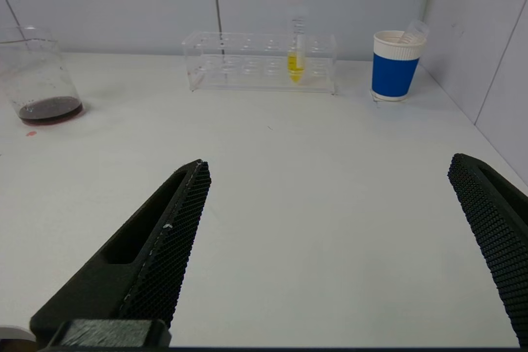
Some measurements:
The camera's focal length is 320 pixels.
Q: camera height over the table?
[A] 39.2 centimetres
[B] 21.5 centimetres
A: B
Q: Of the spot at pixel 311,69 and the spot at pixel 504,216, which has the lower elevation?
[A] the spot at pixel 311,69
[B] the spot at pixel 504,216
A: A
